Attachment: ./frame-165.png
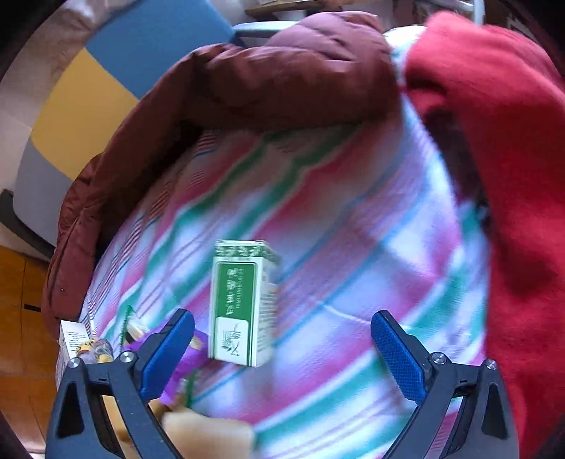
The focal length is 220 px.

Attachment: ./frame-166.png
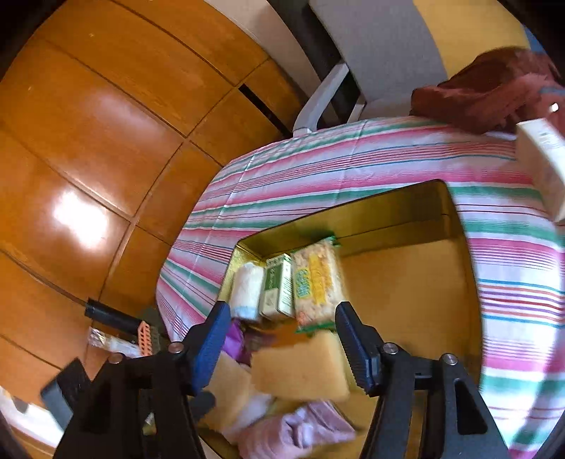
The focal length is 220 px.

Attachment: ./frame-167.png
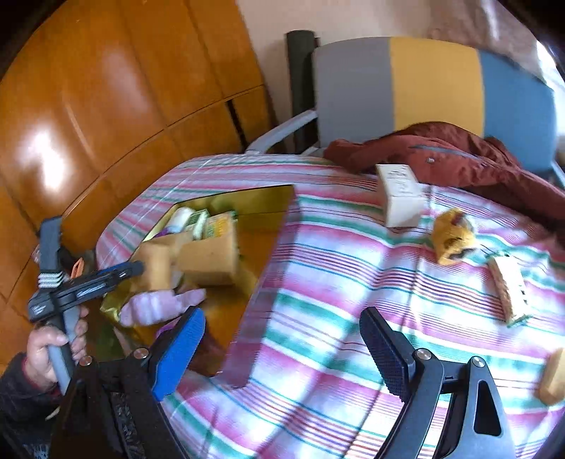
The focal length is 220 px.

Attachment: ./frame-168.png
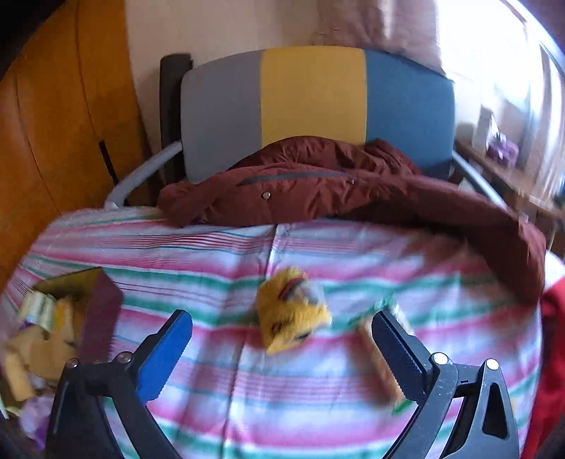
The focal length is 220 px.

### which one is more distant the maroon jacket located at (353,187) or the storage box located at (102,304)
the maroon jacket

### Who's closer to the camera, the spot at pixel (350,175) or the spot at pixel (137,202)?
the spot at pixel (350,175)

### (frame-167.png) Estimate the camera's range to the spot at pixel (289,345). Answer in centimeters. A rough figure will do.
approximately 20 centimetres

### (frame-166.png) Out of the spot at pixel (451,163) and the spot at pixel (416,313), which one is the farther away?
the spot at pixel (451,163)

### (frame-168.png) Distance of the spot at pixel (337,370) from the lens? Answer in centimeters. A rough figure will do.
approximately 17 centimetres

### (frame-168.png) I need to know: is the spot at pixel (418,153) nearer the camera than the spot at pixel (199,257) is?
nope

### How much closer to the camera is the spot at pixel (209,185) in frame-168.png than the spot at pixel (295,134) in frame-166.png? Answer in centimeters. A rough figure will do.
28 centimetres

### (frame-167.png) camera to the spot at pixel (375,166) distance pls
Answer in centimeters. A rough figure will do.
approximately 34 centimetres

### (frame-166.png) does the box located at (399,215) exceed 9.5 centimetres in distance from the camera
yep

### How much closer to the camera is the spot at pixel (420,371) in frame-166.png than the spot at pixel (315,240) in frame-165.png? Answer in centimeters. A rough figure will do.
8 centimetres

